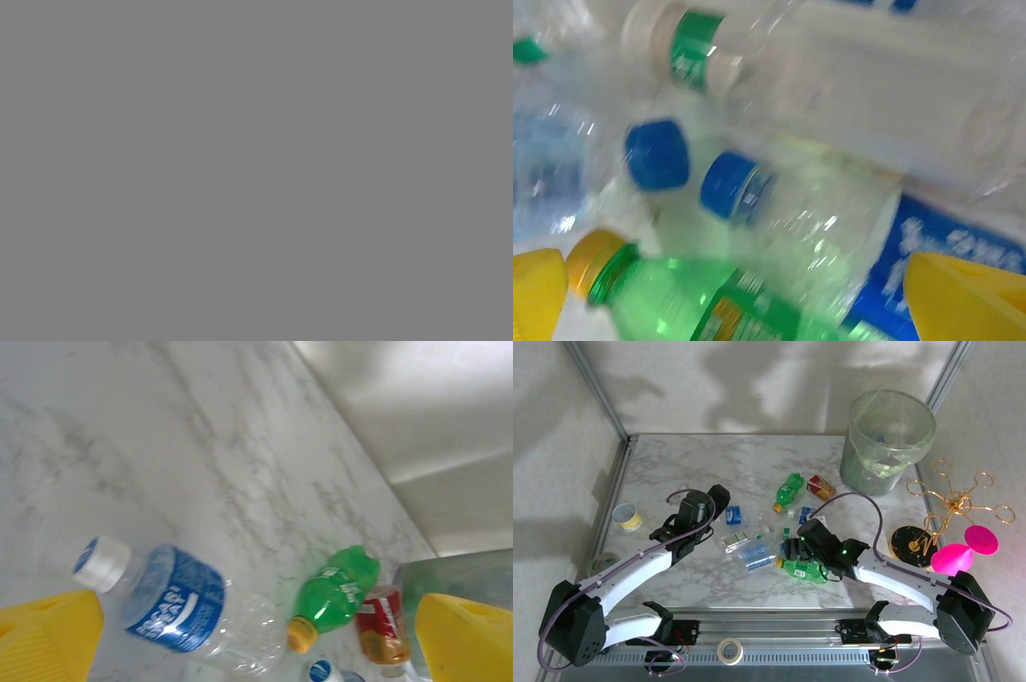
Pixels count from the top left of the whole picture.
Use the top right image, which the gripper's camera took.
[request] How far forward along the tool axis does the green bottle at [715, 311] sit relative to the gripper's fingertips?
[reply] 1.7 cm
